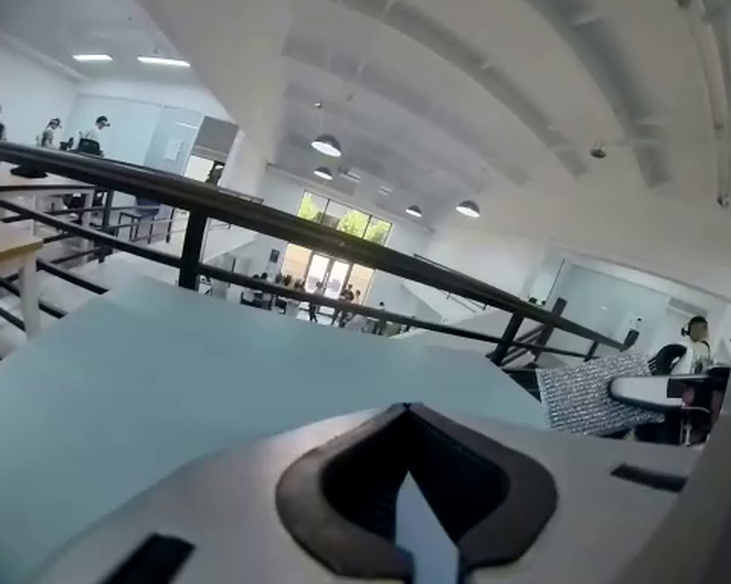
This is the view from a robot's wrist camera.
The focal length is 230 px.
How much farther point [373, 285] is than point [473, 224] from the camera: 1.74 m.
From the viewpoint of this photo, the scrubber at pixel [591, 394] is 0.16 m away.
Comparing point [457, 365] with point [463, 142], the nearer to the camera is point [457, 365].
Along the camera's viewing axis, point [595, 231] is 2.83 m out.
Comparing point [257, 227] and point [606, 392], the smaller distance from the camera belongs to point [606, 392].
Measured point to point, point [257, 227] and the scrubber at pixel [591, 394] are 0.82 m apart.
